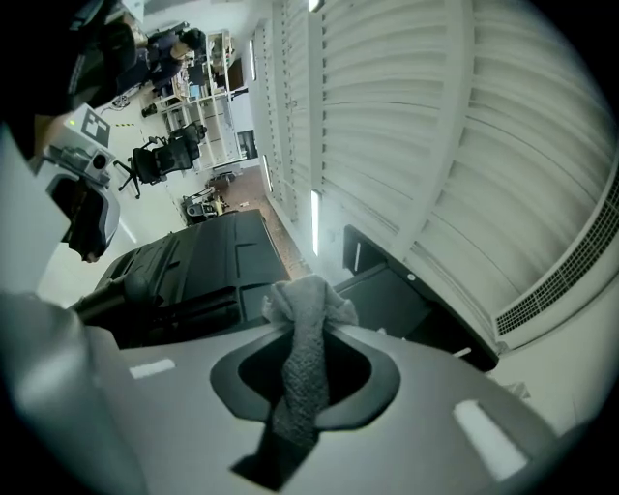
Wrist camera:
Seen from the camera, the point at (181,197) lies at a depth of 2.93 m.
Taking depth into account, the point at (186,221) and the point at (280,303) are 4.33 m apart.
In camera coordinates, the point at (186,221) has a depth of 3.04 m.
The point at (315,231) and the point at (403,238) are 1.30 m apart.
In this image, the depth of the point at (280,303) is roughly 0.11 m.
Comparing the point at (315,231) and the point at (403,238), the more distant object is the point at (315,231).
